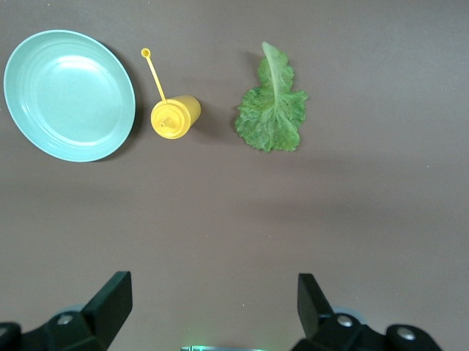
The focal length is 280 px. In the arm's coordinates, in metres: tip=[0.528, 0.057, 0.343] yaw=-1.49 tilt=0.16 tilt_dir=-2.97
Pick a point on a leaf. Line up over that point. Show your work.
Leaf: at (269, 121)
Where the gripper would land: (224, 156)
Offset right in the image ≈ 0.074 m
Offset up in the image ≈ 0.062 m
Image right, in the arm's axes = (cos(yaw), sin(yaw)) = (cos(-1.49), sin(-1.49)) = (0.081, -0.997)
Image up, in the arm's axes = (-sin(yaw), cos(yaw)) = (0.997, 0.081)
Move = offset right · image right + offset up · image up = 0.074 · (0.081, -0.997) + 0.062 · (0.997, 0.081) = (0.068, -0.069) m
New position = tip + move = (0.528, 0.057) + (0.068, -0.069) = (0.596, -0.012) m
Length of the move = √(0.068² + (-0.069)²) = 0.097 m
Lined up already (within 0.02 m)? 0.097 ≥ 0.02, so no
